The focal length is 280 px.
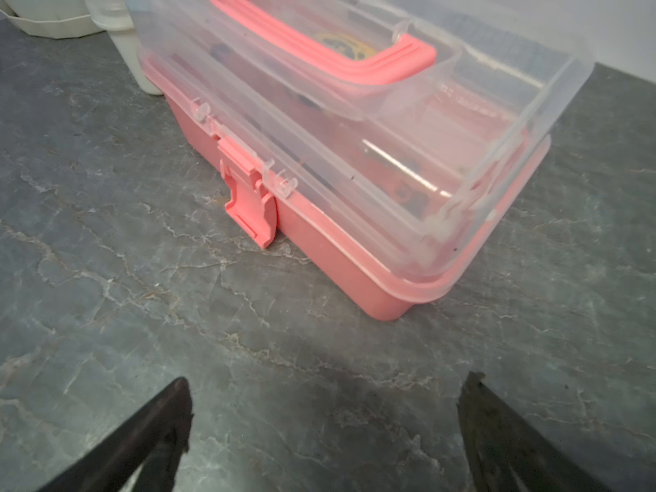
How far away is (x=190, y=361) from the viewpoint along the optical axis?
17.9 cm

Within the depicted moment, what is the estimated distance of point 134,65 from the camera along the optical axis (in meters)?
0.28

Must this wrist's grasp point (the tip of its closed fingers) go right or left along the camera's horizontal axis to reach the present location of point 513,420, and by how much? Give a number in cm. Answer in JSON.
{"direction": "right", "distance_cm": 5.1}

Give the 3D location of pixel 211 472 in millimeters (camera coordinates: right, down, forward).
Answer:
(-64, 116, 153)

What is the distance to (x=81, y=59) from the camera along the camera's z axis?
332 millimetres

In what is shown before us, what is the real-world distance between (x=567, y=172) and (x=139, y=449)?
1.238ft

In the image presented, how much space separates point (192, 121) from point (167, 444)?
20.4 cm

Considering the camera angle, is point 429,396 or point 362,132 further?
point 429,396

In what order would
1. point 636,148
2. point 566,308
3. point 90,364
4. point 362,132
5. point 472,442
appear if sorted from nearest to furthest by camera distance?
1. point 472,442
2. point 362,132
3. point 90,364
4. point 566,308
5. point 636,148

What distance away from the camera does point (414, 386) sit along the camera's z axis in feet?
0.59

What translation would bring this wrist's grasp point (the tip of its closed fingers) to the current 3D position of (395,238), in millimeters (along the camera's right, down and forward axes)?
(31, -52, 26)

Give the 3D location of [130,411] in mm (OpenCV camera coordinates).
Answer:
(-119, 93, 164)

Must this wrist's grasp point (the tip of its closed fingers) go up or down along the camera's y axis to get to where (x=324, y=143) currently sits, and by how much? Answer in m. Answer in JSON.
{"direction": "up", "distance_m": 0.098}

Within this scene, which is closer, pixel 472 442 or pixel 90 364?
pixel 472 442

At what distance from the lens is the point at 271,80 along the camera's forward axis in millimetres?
140

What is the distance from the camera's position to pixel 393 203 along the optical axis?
0.12 meters

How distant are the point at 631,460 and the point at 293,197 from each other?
0.24m

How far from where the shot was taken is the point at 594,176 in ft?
0.92

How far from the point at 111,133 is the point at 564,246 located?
1.434 feet

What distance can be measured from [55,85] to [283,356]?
0.39 metres

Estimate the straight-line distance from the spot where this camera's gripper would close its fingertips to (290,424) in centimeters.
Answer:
8.9

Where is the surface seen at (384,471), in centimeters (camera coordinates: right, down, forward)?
(3.2, 11.9, 15.9)

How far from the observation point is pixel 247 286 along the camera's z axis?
0.20m

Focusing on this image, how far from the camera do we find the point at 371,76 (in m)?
0.12

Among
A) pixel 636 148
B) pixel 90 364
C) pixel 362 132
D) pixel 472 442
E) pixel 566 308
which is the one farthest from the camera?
pixel 636 148

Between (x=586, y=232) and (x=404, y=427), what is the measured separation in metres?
0.23
